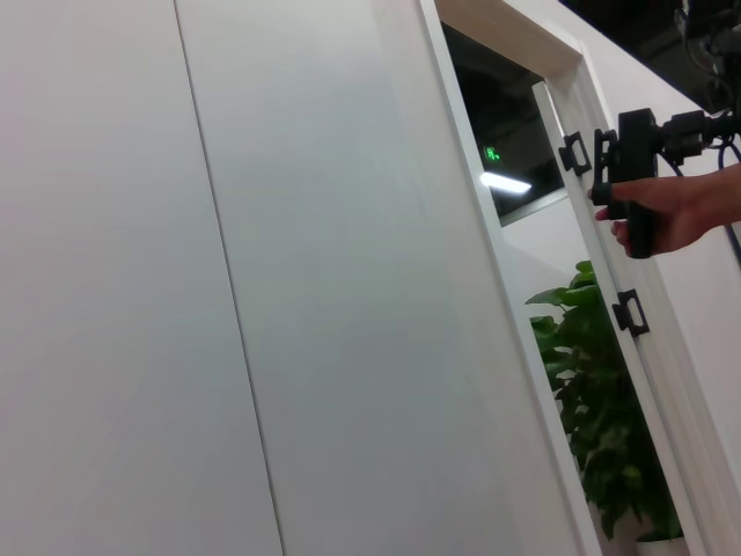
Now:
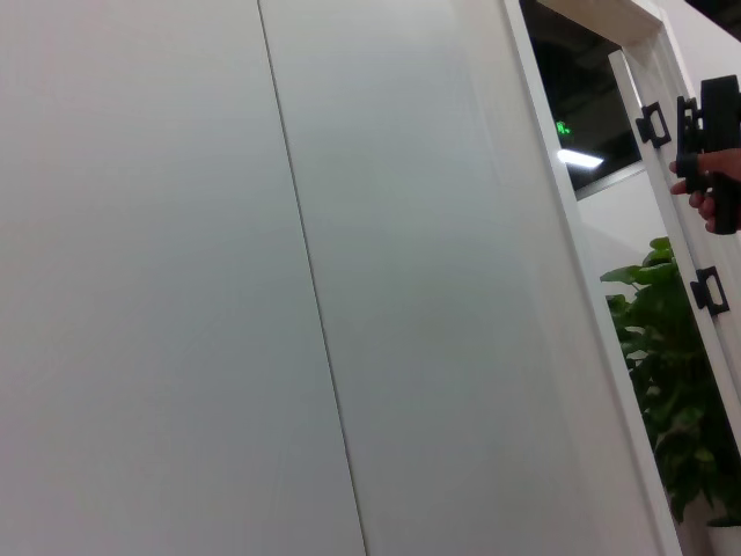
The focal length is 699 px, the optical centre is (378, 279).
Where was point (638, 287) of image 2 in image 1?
[565, 309]
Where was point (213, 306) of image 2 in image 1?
[127, 338]
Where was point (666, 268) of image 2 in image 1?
[591, 290]
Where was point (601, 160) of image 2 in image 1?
[530, 185]
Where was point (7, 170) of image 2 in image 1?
out of view
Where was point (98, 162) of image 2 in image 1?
[4, 190]
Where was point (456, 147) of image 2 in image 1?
[383, 174]
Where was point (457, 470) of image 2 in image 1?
[384, 499]
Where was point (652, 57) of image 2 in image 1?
[573, 89]
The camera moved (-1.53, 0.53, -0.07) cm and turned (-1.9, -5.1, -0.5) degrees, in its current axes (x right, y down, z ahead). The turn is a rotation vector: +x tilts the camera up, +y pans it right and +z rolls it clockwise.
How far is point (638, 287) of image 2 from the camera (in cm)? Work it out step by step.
Same point in image 1: (565, 309)
Lens distortion: small
Corrected for the turn = (565, 309) rotated by (1.9, 5.1, 0.5) degrees = (633, 288)
Shift in x = 633 - 638 = -5 px, too small to triangulate
Estimated depth ≈ 333.5 cm
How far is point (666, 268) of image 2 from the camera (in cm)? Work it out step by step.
Same point in image 1: (591, 290)
Lens distortion: small
Corrected for the turn = (591, 290) rotated by (1.9, 5.1, 0.5) degrees = (661, 269)
Shift in x = 661 - 666 = -5 px, too small to triangulate
Estimated depth ≈ 297.7 cm
